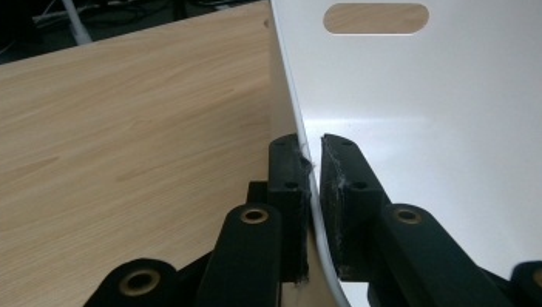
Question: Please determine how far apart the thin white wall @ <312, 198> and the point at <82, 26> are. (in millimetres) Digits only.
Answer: 1873

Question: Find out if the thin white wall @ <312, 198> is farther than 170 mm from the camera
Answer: No.

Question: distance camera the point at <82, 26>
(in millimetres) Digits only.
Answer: 1606

